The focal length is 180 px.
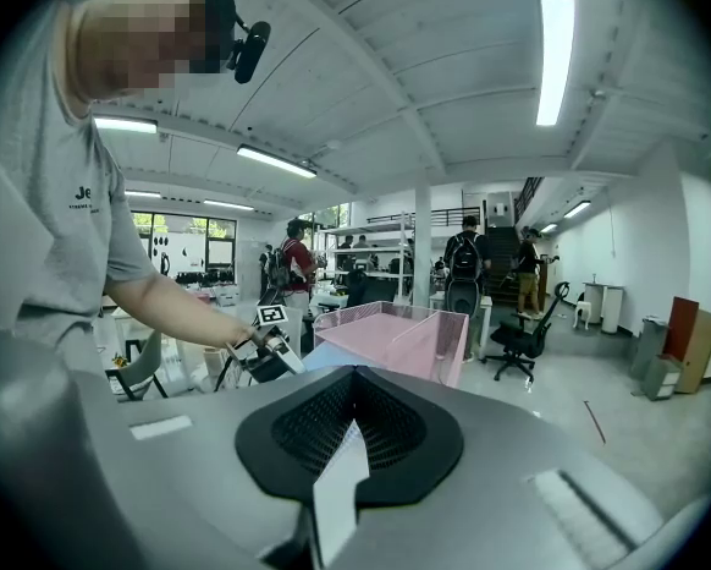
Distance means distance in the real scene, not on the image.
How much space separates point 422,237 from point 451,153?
1.42m

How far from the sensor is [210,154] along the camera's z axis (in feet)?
6.92

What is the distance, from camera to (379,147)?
2.29 m

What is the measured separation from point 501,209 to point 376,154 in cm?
772.6

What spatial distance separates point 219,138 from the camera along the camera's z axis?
1617 mm

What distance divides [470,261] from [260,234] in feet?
18.41

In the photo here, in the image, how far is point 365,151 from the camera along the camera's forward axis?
94.46 inches

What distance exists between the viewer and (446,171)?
258.3cm

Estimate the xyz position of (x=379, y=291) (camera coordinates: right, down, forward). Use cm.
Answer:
(27.4, 7.8, 211.6)

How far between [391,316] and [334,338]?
0.931 feet

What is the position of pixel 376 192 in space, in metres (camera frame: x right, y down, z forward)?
(0.429, -1.851, 3.446)

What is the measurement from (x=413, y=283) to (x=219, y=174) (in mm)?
4242

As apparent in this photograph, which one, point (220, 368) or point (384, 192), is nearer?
point (220, 368)

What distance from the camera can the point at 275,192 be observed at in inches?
158.61

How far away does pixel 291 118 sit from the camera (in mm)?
1647

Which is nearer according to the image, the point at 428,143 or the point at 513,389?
the point at 513,389

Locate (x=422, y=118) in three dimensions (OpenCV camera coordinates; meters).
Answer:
(0.766, -1.907, 1.594)

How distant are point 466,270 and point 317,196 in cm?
396.5

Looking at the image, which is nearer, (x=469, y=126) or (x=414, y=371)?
(x=414, y=371)

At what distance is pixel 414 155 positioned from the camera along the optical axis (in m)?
2.42

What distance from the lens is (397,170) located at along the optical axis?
2.96m

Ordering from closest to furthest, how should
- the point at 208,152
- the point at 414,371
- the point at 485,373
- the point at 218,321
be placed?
1. the point at 218,321
2. the point at 414,371
3. the point at 485,373
4. the point at 208,152

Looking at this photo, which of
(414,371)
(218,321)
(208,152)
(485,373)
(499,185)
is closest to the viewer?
(218,321)
